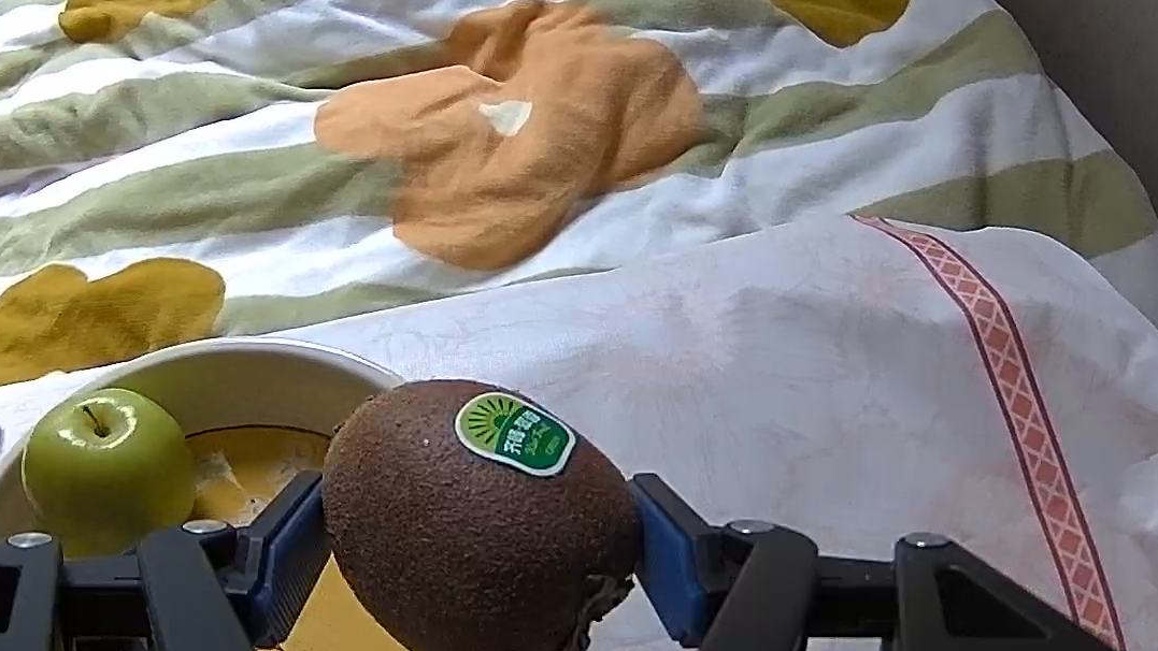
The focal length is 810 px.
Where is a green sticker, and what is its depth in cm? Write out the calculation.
Location: (516, 434)
Endpoints: (459, 408), (567, 459)
Size in the image = sqrt((567 - 459)^2 + (459 - 408)^2) = 119 px
Actual size: about 1.9 cm
Distance from the camera = focal length * actual size / size in the image = 810 * 1.9 / 119 = 12.9 cm
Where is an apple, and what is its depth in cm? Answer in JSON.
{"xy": [109, 473], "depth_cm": 20.3}
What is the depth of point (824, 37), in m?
0.581
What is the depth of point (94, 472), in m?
0.201
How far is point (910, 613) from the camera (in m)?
0.071
